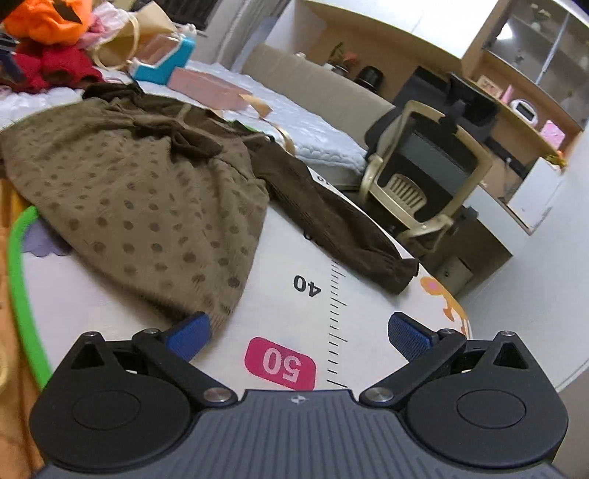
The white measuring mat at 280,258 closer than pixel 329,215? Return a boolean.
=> true
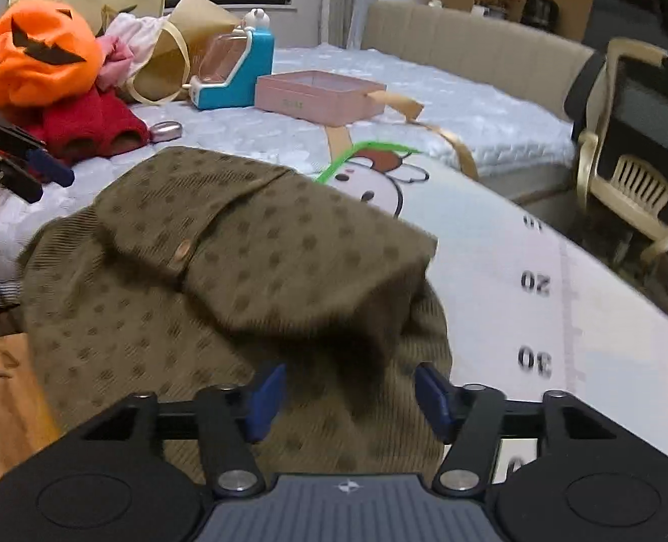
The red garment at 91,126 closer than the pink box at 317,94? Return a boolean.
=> true
